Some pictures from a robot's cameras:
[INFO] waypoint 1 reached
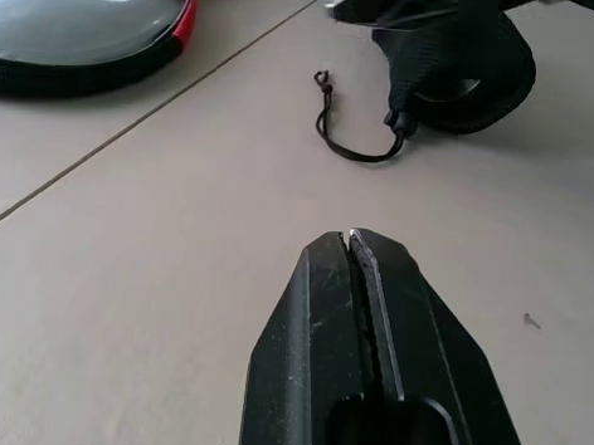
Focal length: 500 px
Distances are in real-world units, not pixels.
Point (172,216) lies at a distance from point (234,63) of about 14cm.
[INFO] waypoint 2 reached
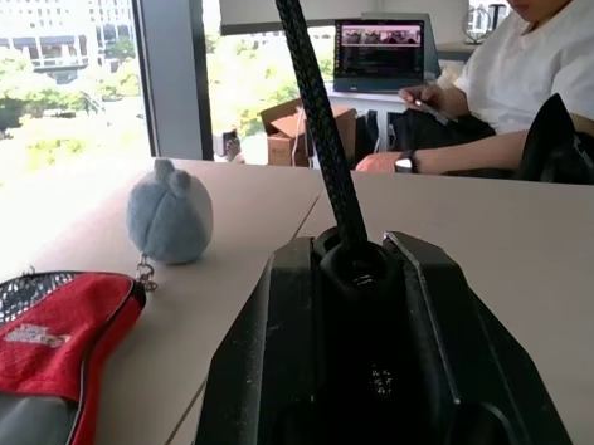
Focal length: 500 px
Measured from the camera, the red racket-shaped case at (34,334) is 28cm away.
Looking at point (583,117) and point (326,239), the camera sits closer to point (326,239).
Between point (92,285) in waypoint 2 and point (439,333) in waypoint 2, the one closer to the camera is point (439,333) in waypoint 2.
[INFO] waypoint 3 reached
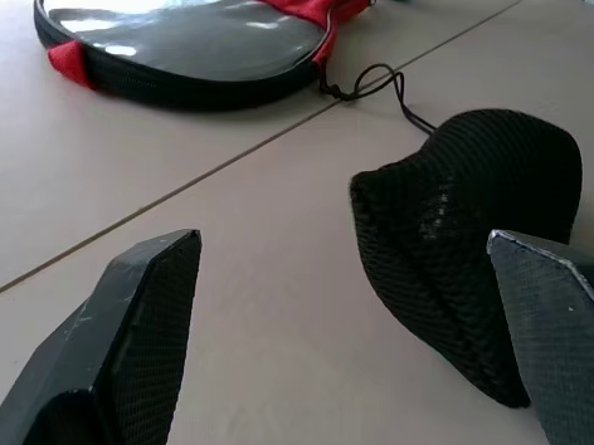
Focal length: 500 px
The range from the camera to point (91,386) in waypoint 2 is 25cm.
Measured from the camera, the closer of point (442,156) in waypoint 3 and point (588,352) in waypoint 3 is point (588,352) in waypoint 3.
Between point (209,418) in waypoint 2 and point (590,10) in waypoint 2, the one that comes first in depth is point (209,418) in waypoint 2.
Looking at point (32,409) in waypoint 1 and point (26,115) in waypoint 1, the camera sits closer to point (32,409) in waypoint 1.
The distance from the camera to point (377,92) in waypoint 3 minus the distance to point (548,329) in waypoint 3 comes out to 23cm.
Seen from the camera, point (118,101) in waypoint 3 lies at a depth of 26cm.
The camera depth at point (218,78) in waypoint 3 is 26cm.
